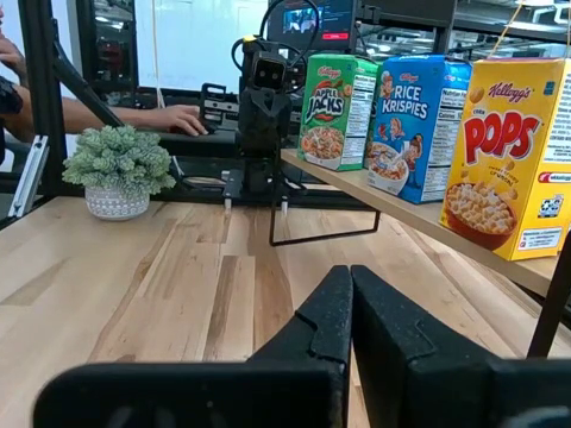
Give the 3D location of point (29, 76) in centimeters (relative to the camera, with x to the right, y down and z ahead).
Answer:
(-41.8, -22.5, 66.5)

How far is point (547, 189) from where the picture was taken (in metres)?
0.217

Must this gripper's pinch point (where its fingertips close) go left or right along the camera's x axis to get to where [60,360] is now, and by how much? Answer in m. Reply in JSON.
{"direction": "left", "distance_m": 0.210}

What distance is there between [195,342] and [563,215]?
1.048ft

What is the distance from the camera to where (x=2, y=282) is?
1.485 feet

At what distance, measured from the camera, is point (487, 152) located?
244 millimetres

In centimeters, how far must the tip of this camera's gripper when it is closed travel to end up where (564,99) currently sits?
17.9

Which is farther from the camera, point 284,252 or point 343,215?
point 343,215

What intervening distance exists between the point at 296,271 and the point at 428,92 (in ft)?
0.963

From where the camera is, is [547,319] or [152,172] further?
[152,172]

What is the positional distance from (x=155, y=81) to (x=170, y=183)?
2.076 m

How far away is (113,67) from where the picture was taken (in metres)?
2.452

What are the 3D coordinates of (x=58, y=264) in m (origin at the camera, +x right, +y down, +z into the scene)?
(-0.278, 0.062, 0.497)

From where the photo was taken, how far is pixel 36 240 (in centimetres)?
55.8

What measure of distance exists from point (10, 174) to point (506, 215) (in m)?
0.839

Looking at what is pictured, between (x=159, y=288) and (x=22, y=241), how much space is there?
0.236 meters

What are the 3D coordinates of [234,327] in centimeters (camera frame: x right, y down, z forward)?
(-5.0, 11.6, 39.8)

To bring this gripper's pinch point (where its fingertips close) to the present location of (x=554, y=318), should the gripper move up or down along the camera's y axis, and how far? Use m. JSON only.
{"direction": "down", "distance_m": 0.041}

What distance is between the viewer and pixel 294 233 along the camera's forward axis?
0.641m

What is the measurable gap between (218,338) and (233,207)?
390mm

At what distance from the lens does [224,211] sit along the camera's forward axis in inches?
28.36

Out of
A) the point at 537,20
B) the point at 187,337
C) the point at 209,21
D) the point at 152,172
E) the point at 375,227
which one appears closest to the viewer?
the point at 187,337

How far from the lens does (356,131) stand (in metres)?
0.429

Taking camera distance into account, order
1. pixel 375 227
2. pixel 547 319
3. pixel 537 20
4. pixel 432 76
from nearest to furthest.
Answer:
pixel 547 319, pixel 432 76, pixel 375 227, pixel 537 20

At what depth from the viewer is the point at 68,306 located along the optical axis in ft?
1.370

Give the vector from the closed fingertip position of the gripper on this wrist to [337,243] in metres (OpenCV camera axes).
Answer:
(0.065, 0.028, 0.508)

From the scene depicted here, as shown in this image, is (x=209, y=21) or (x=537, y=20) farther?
(x=209, y=21)
